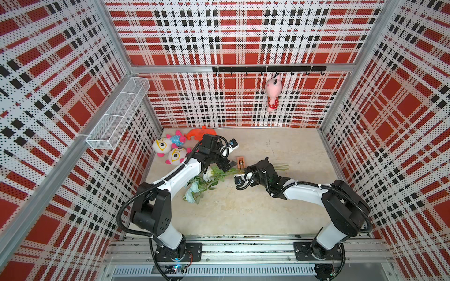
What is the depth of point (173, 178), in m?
0.515
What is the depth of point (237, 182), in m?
0.761
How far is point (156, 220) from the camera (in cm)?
44.4
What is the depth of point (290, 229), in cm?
81.2
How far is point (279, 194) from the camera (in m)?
0.657
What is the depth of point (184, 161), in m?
0.600
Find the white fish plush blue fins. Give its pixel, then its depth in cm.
(161, 146), 104.6 cm
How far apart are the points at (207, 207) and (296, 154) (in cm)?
62.7
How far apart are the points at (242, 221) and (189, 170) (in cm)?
44.2
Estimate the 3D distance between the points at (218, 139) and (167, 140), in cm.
51.4
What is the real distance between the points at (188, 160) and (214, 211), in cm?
40.1
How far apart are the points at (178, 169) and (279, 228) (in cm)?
58.5
